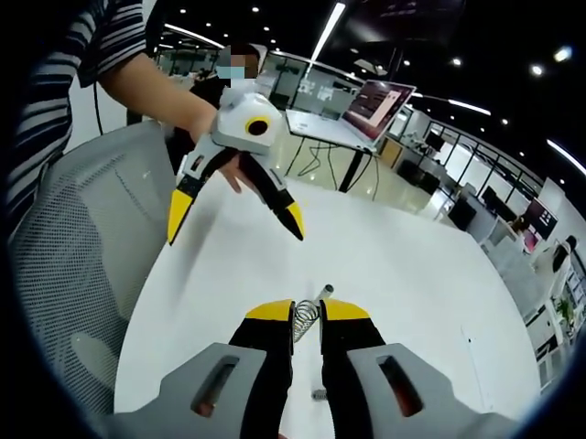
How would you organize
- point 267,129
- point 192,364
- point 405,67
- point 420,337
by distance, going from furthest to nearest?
point 405,67 > point 420,337 > point 267,129 > point 192,364

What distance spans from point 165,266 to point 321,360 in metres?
0.239

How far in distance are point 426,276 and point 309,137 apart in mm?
461

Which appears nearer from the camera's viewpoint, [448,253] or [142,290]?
[142,290]

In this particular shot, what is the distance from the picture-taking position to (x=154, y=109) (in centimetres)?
18.8

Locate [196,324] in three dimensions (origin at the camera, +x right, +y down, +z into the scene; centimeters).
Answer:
(-12.0, 12.4, 17.5)

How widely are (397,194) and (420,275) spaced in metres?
3.466

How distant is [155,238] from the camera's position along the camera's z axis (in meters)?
0.245

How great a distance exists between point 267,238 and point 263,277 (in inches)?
3.29

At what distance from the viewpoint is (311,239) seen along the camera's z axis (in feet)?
1.199

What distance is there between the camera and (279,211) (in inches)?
9.72

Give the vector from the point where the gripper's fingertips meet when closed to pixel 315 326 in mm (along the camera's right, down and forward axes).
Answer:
(15, 81, 99)

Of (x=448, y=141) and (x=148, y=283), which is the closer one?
(x=148, y=283)

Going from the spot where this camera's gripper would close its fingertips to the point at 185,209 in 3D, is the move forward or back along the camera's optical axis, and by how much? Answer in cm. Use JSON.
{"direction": "forward", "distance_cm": 3.1}

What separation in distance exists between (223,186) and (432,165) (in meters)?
5.387

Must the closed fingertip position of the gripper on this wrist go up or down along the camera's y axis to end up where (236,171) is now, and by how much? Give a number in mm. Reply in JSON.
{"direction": "up", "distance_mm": 129}

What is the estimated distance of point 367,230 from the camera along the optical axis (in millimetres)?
454

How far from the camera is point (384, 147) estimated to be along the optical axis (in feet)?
15.255

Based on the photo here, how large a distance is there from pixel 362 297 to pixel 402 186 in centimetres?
440.8

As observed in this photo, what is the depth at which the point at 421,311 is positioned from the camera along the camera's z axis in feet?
0.939

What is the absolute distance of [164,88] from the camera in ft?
0.595

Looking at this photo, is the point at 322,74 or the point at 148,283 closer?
the point at 148,283

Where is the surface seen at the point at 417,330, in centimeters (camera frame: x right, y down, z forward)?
(20.2, 19.6, 24.7)

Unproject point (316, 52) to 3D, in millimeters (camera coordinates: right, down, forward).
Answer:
(429, -4561, 3924)

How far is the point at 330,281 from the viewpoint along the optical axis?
0.295 meters

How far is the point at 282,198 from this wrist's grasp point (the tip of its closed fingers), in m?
0.149

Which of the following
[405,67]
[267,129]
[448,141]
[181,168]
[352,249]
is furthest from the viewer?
[448,141]
